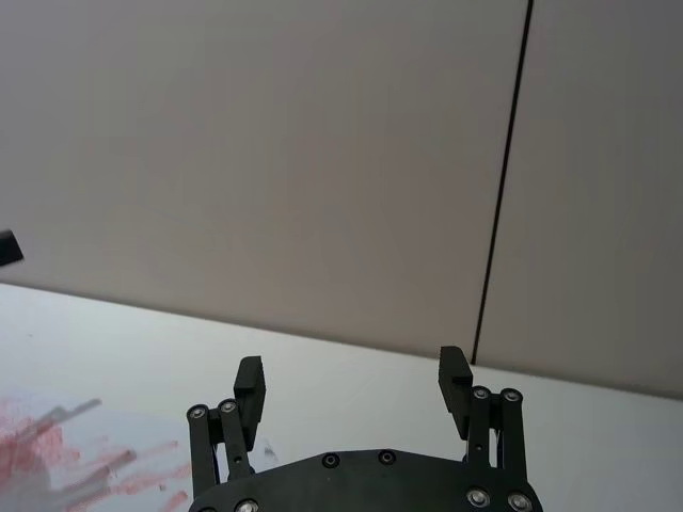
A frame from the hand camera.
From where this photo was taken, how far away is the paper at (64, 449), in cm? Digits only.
36.5
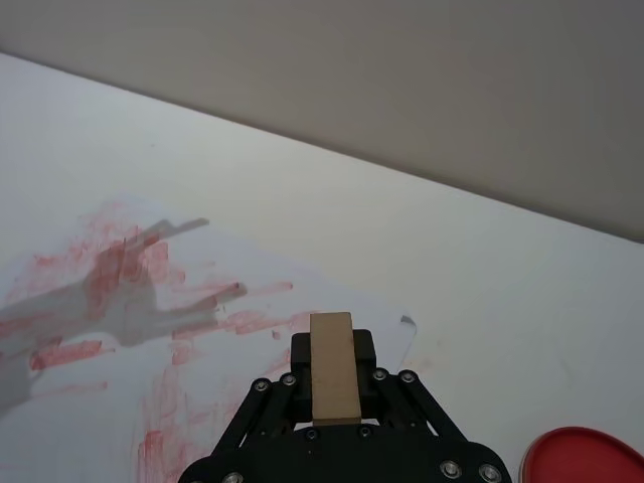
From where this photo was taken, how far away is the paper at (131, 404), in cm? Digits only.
22.7
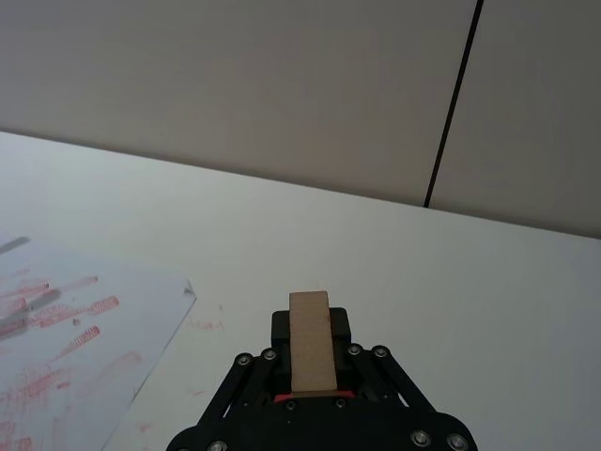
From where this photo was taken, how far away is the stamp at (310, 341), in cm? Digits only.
14.9
